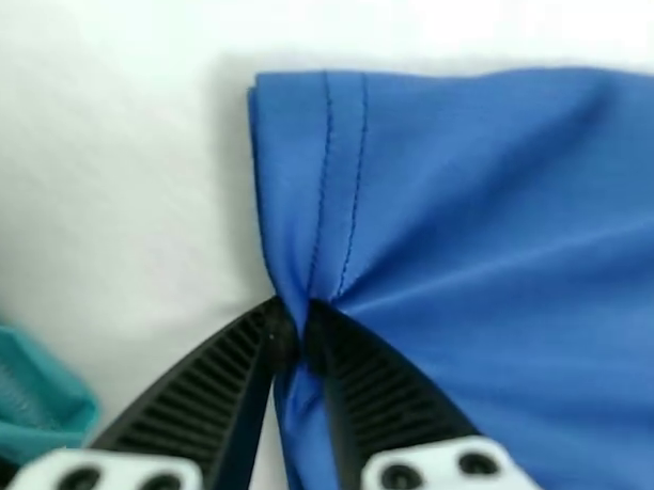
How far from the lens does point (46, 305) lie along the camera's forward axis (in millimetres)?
116

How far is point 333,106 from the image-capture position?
102 mm

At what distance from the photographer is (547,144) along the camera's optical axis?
0.108 metres

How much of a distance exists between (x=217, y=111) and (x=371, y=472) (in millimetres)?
73

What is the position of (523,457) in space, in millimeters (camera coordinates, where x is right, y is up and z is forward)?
(58, -63, 144)

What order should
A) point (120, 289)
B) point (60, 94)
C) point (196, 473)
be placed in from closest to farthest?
point (196, 473) → point (60, 94) → point (120, 289)

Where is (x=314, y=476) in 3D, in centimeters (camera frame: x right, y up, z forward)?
(-0.4, -6.8, 14.1)

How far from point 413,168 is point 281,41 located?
0.126 feet

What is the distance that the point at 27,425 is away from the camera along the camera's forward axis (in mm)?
118

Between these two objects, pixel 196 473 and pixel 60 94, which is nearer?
pixel 196 473

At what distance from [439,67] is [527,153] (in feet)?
0.093

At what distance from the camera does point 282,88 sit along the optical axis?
99mm

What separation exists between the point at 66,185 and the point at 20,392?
54mm

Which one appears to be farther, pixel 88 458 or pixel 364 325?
pixel 364 325

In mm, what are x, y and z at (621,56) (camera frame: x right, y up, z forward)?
(61, 39, 100)

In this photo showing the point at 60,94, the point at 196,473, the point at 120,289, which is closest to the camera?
the point at 196,473

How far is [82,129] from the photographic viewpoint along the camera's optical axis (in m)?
0.098

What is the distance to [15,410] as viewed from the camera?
117mm

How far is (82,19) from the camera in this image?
9.0cm

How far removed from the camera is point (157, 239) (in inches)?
4.33

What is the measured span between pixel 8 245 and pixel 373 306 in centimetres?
8.6

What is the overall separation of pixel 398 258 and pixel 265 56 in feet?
0.179

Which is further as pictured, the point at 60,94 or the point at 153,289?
the point at 153,289
